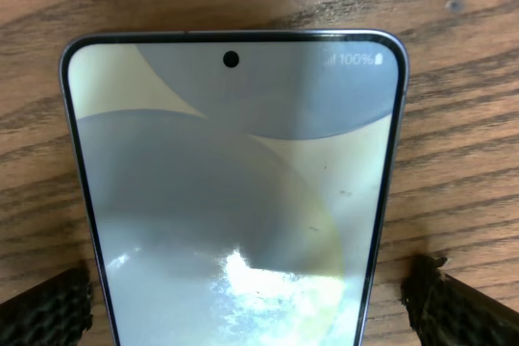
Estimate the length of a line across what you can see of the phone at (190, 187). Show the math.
Real size ≈ 7.5 cm
Opposite edges: (83, 187), (387, 187)
Size in pixels = 387 − 83 = 304 px
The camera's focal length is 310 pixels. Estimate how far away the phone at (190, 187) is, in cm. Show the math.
Distance from the camera = focal length × real size ÷ size in pixels = 310 × 7.5 ÷ 304 = 7.6 cm
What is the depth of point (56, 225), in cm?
8.9
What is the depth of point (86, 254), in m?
0.093
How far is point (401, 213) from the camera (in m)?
0.088
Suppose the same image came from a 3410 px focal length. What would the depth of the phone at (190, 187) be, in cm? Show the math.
Distance from the camera = focal length × real size ÷ size in pixels = 3410 × 7.5 ÷ 304 = 84.1 cm
